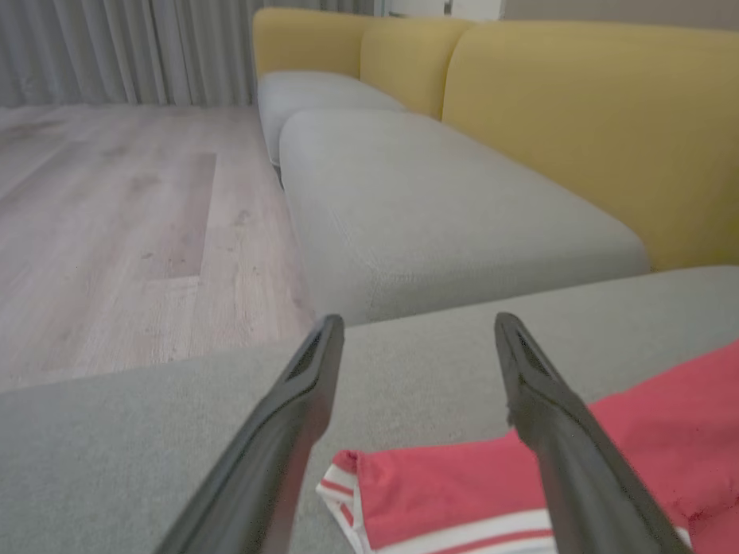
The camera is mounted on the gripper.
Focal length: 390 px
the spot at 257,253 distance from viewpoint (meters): 1.220
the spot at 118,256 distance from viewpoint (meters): 1.180
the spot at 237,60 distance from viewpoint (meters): 3.063
